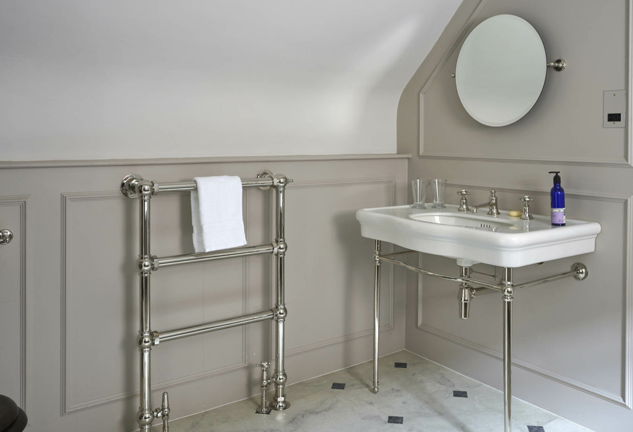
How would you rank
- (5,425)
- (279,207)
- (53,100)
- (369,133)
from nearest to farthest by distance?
(5,425) < (53,100) < (279,207) < (369,133)

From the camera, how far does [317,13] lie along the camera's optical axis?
7.55ft

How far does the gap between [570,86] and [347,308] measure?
1.44 m

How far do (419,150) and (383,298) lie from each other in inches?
31.1

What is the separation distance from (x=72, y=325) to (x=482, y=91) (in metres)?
1.91

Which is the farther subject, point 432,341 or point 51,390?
point 432,341

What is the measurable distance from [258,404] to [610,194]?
1653mm

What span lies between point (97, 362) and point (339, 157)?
1380mm

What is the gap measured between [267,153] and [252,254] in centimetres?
50

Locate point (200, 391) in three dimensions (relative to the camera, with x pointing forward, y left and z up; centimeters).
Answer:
(243, 49, -74)

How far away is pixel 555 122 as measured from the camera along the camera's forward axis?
2.30m

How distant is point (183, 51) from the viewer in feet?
7.15

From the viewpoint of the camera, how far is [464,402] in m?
2.49

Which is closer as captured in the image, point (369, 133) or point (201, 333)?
point (201, 333)

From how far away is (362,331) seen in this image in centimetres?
296

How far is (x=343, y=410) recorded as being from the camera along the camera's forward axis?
7.99 ft

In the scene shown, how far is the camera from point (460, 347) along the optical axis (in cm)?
280

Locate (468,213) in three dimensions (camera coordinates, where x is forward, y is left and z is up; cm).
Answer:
(244, -64, 1)

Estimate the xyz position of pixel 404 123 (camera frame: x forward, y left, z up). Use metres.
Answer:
(3.01, -0.46, 0.48)

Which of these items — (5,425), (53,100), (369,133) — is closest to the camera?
(5,425)

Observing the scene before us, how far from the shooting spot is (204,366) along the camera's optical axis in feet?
8.01

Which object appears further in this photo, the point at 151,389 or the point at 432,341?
the point at 432,341

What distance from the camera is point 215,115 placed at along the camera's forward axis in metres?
2.44
